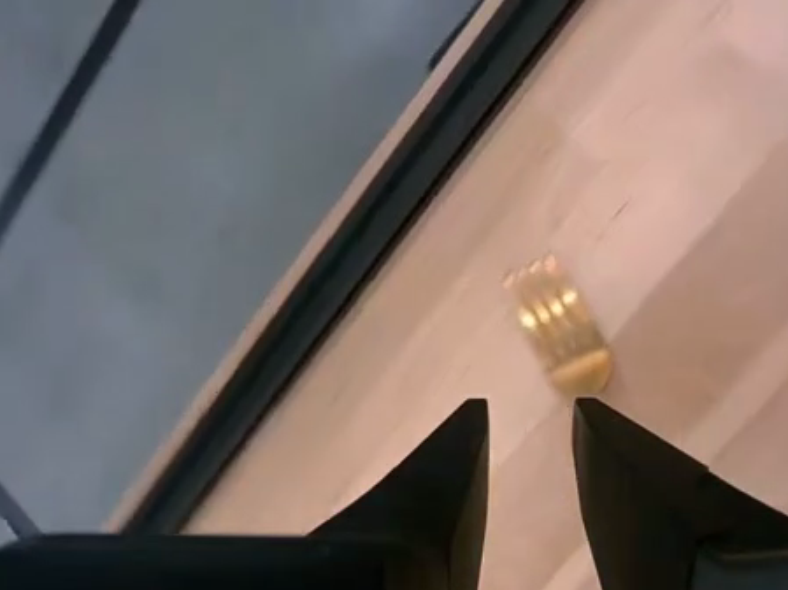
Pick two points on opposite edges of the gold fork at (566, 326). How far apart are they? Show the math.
Real size ≈ 2.9 cm
Endpoints: (530, 345), (593, 313)
Size in the image = √((593 − 530)² + (345 − 313)²) = 71 px
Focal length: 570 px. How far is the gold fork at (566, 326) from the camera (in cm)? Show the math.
Depth = focal length × real size / size in the image = 570 × 2.9 / 71 = 23.3 cm
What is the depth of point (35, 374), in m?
1.03
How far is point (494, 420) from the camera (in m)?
0.25
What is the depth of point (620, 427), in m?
0.09
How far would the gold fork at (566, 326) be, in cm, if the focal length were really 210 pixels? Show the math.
Depth = focal length × real size / size in the image = 210 × 2.9 / 71 = 8.6 cm
